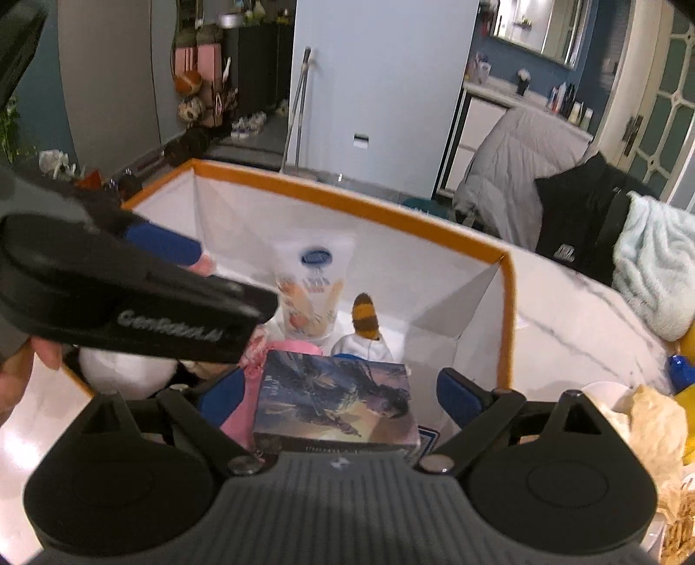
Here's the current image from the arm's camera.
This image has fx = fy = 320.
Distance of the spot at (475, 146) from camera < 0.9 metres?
no

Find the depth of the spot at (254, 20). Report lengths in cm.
204.4 centimetres

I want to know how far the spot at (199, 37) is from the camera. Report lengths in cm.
178.7 centimetres

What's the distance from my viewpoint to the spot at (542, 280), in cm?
38.4 centimetres

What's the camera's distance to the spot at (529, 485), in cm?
4.5 centimetres

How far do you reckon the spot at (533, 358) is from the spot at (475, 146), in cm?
158.0 centimetres

